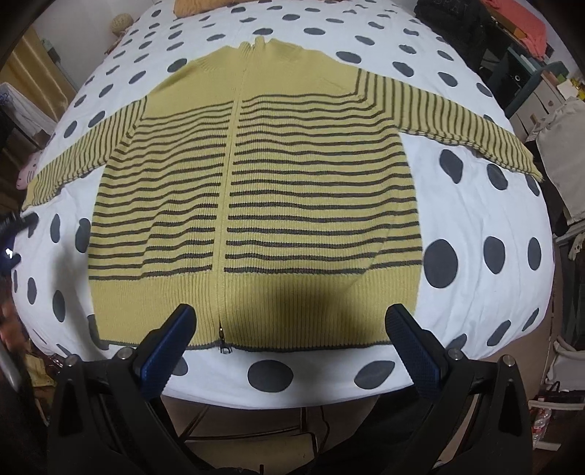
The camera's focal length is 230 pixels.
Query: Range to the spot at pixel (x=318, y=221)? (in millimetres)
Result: 269 millimetres
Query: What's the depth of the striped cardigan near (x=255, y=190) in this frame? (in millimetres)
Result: 281 millimetres
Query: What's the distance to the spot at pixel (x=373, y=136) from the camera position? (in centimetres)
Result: 29.5 centimetres
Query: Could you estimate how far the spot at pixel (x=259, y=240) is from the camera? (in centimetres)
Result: 26.5 centimetres
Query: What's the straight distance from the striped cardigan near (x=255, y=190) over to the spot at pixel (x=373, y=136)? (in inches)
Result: 7.6 inches
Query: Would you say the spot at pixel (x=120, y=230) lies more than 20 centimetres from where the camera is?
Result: yep
